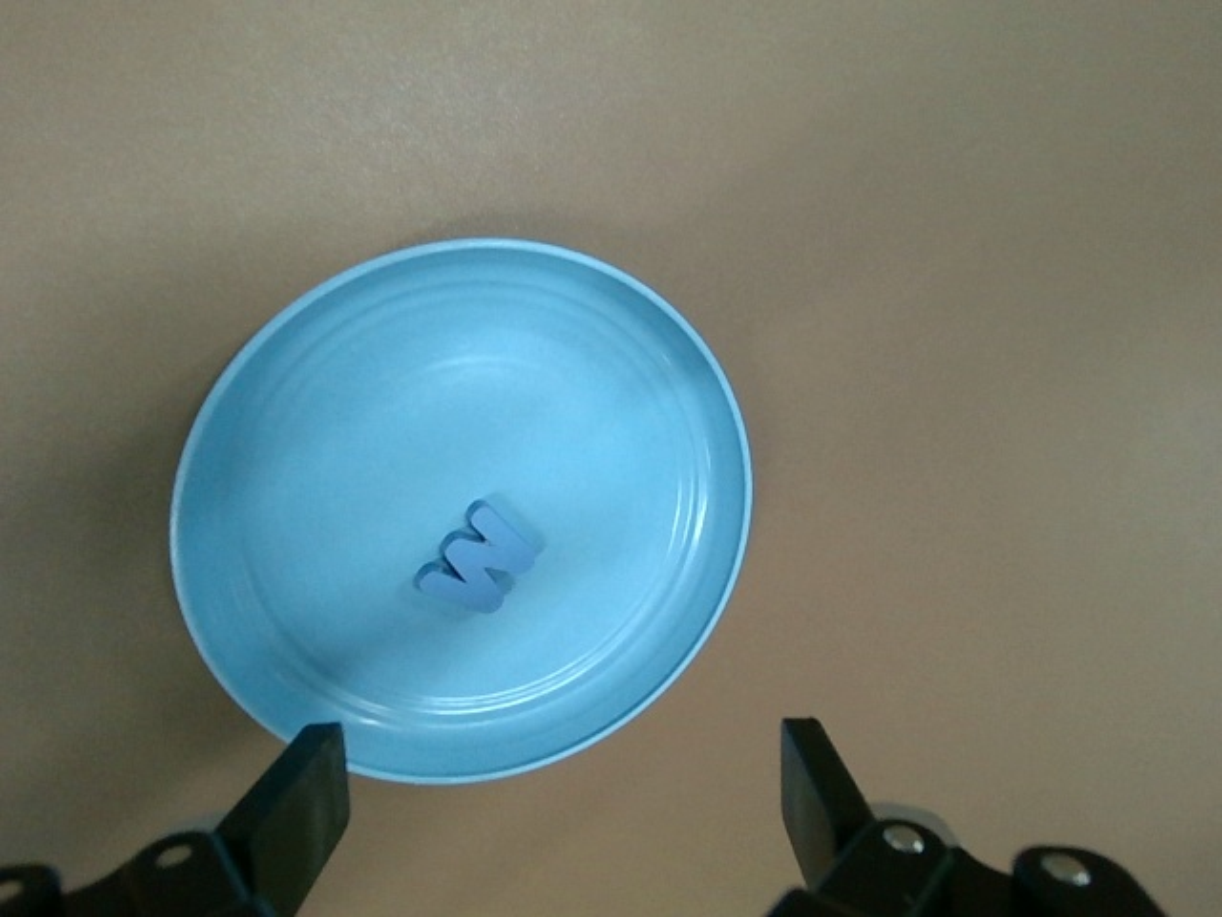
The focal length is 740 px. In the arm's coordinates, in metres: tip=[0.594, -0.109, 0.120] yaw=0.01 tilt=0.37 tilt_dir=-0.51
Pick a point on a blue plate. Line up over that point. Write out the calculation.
Blue plate: at (461, 520)
Going straight down, the gripper lands at: (481, 542)
Offset right in the picture ≈ -0.006 m
Offset up in the picture ≈ 0.006 m
Picture right, in the arm's axes = (cos(yaw), sin(yaw)) = (cos(0.01), sin(0.01)) = (1.000, 0.010)
Picture up, in the arm's axes = (-sin(yaw), cos(yaw)) = (-0.010, 1.000)
Move = offset right × picture right + offset up × picture up = -0.006 × (1.000, 0.010) + 0.006 × (-0.010, 1.000) = (-0.006, 0.006) m
New position = tip + move = (0.594, -0.109) + (-0.006, 0.006) = (0.588, -0.103) m
Length of the move = √((-0.006)² + 0.006²) = 0.008 m
Lined up before the move (within 0.02 m)? 0.008 < 0.02, so yes
